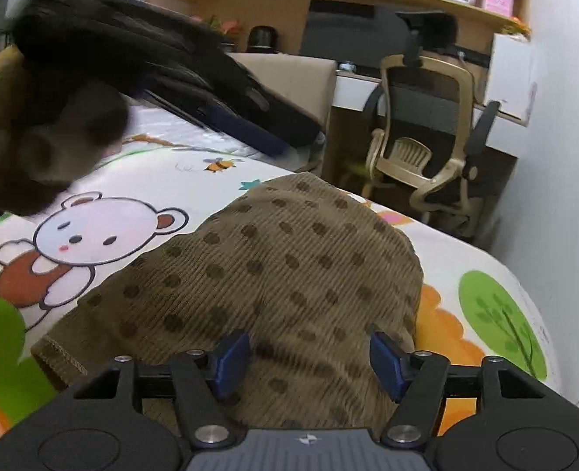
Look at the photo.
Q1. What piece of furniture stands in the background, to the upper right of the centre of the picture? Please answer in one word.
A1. Chair

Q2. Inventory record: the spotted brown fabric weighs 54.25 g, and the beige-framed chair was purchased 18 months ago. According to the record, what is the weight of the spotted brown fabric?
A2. 54.25 g

Q3. Compute the depth difference, the spot at x=328, y=88 minus the beige office chair near x=426, y=141.
A3. I'd say 21 centimetres.

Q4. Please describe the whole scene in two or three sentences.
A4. A brown, dark-spotted piece of fabric is spread over a white surface printed with colourful cartoon figures. Black gripper fingers with dark blue tips rise from the bottom edge, and a blurred dark mechanical part extends from the upper left. A beige-framed chair and a desk area are visible in the background.

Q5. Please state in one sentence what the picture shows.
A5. A brown fabric item with dark dots lies on a colourful cartoon-print surface, with black gripper parts in the foreground.

Q6. Compute the depth of the spot at x=267, y=8 in camera coordinates.
A6. Around 181 centimetres.

Q7. i need the depth for the cartoon-print sheet near x=98, y=236
A7. About 34 centimetres.

